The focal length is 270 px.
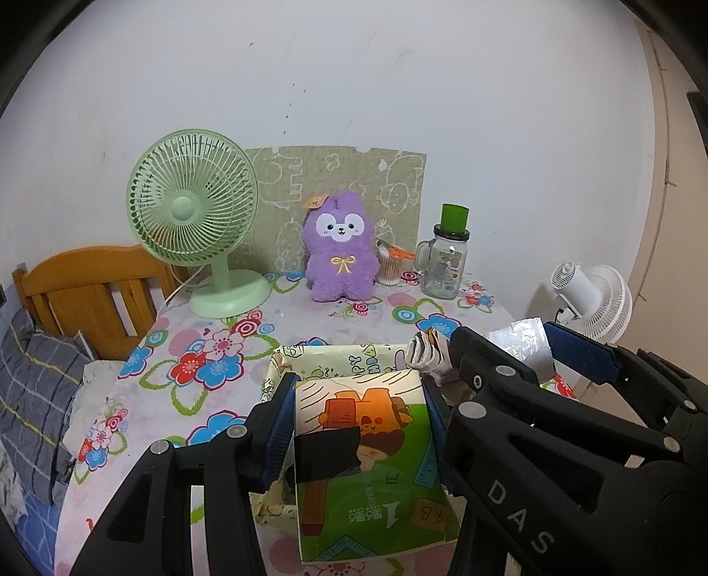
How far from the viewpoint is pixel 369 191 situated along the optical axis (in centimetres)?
55.4

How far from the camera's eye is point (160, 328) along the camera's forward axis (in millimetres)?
410

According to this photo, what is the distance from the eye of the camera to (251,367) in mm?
357

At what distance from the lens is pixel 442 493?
2.95 inches

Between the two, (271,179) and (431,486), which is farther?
(271,179)

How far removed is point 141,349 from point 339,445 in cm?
45.5

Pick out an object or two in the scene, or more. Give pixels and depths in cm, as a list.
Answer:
- cartoon-printed tissue pack [367,465]: 8.2 cm

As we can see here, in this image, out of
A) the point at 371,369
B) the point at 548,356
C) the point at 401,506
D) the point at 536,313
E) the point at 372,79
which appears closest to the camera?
the point at 401,506

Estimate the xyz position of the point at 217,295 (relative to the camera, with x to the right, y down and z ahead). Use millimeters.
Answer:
(-266, -27, 476)

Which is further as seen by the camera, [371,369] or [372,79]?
[372,79]

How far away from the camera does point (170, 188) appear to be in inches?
11.22

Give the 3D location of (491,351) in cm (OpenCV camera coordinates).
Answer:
(5.2, 1.6, 9.5)

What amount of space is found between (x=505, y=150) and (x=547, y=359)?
637 mm

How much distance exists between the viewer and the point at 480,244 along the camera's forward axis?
64.7 centimetres

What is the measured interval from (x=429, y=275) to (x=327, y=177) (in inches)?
11.66

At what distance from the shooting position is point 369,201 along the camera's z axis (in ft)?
1.855

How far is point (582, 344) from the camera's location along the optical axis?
104mm

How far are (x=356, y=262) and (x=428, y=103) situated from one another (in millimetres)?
396
